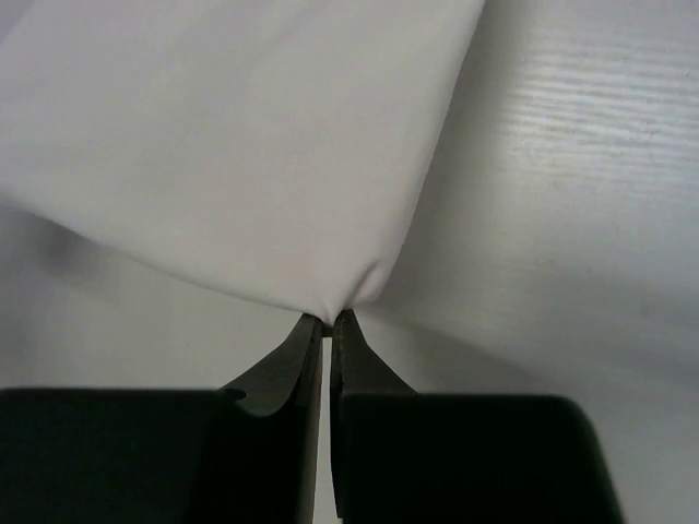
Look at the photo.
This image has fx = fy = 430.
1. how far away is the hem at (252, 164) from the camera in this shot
8.5 inches.
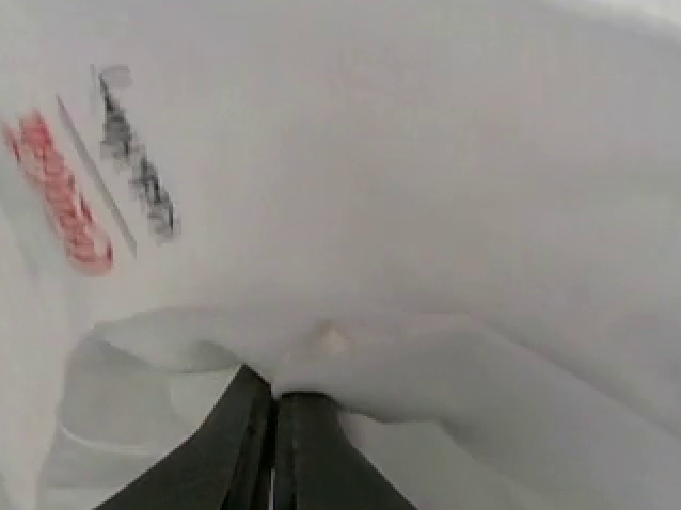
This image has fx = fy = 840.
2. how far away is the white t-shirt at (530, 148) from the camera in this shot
10.7 inches.
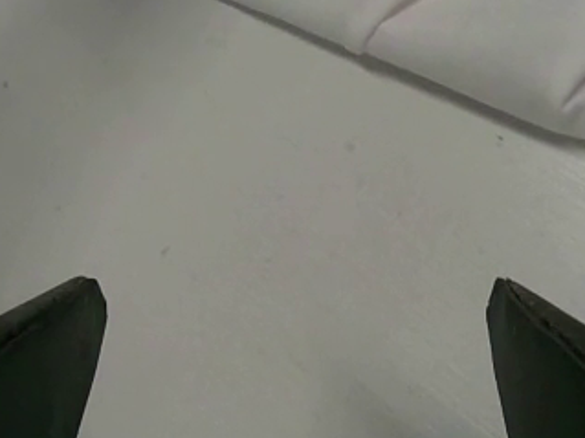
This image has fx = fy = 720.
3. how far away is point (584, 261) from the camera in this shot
10.3 inches.
